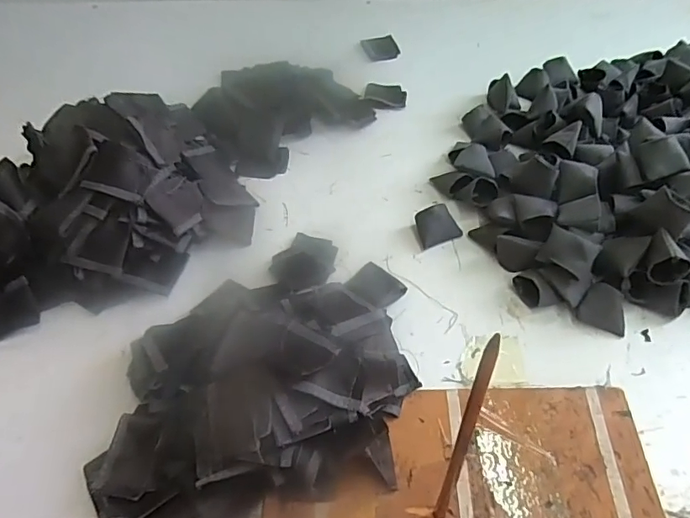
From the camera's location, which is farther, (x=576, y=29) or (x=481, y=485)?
(x=576, y=29)

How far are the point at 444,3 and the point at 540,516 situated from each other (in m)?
0.75

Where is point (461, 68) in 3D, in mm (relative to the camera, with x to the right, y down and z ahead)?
(163, -264, 686)

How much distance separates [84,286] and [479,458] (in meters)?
0.37

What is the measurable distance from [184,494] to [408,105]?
1.628 feet

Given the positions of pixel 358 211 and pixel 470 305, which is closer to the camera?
pixel 470 305

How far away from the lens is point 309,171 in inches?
22.56

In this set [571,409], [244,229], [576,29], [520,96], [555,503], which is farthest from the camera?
[576,29]

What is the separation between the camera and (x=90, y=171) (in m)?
0.45

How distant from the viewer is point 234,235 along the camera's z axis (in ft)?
1.65

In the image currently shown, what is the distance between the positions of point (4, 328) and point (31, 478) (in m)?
0.15

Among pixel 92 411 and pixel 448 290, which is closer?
pixel 92 411

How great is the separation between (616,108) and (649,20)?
0.27 meters

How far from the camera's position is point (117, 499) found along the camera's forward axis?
0.35m

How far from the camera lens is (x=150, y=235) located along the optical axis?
0.46m

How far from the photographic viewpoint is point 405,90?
65.4 cm

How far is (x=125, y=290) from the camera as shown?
1.536 ft

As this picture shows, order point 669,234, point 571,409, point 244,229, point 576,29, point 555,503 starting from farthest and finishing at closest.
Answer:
point 576,29 → point 244,229 → point 669,234 → point 571,409 → point 555,503

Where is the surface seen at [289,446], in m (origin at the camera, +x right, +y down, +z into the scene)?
(-0.036, 0.125, 0.336)

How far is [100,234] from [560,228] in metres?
0.40

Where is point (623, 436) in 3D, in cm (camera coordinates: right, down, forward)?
(20.7, 13.2, 36.2)

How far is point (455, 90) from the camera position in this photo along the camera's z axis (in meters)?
0.65

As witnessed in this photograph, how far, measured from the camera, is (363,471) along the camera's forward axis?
0.35 metres
